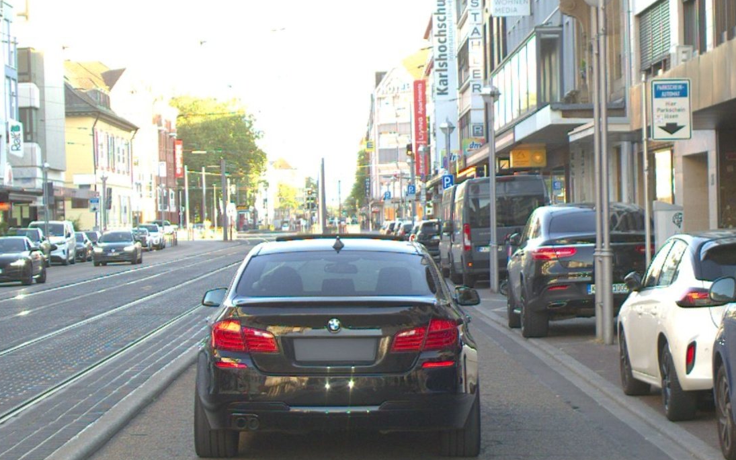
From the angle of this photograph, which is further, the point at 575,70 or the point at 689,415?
the point at 575,70

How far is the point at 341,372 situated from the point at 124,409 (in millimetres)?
4821

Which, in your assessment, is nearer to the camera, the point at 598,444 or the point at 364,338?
the point at 364,338

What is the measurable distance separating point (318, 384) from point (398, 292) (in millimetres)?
768

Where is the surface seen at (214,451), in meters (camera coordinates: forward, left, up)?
(14.72, 0.98, -1.41)

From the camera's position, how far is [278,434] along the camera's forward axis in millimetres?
14464

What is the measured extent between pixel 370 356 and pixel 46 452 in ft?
7.89

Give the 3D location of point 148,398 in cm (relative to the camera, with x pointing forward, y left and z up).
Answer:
(1910, 183, -139)

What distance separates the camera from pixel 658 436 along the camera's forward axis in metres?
16.7

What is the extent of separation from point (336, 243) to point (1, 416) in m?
3.97

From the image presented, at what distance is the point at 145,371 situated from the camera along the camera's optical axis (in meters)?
22.8

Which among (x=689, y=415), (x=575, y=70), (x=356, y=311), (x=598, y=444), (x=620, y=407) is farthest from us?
(x=575, y=70)

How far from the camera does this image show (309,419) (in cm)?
1385

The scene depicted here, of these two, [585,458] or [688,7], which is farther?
[688,7]

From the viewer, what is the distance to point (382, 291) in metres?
14.0

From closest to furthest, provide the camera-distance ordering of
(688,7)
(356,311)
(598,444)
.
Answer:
1. (356,311)
2. (598,444)
3. (688,7)

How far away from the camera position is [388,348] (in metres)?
13.9

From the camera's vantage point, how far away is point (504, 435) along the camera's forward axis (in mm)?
16793

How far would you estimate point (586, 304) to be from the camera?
1145 inches

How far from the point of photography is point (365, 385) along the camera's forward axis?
13.9 m

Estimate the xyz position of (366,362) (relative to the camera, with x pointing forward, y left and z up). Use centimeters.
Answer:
(1398, 1, -80)

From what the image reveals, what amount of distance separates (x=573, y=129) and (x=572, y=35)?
798cm

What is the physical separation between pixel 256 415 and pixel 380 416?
0.76 m
